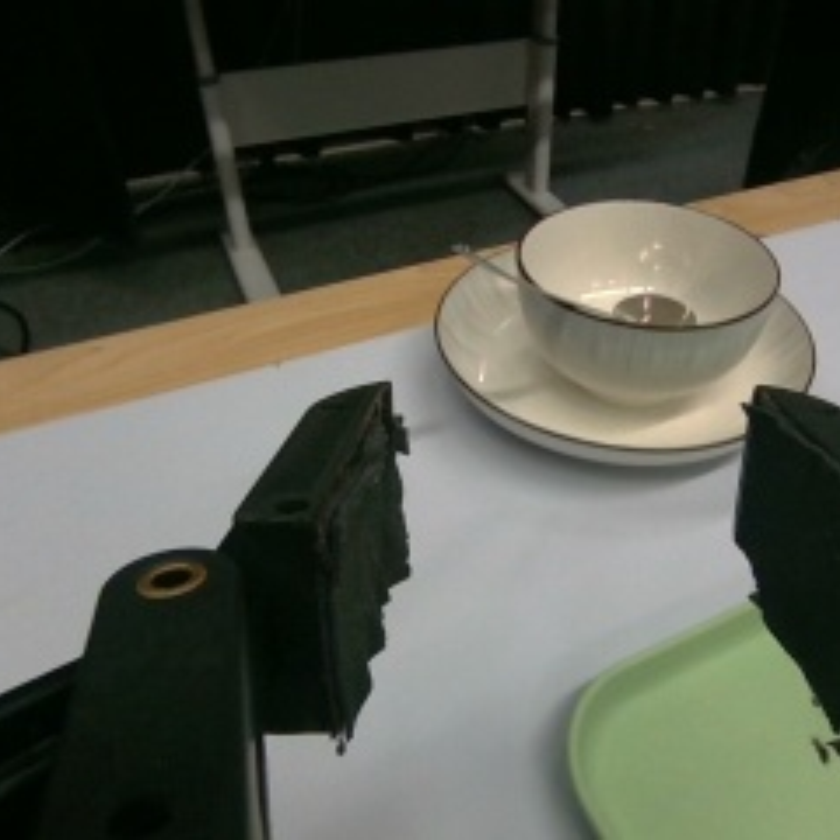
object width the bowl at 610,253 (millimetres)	108
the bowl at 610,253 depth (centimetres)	38.1
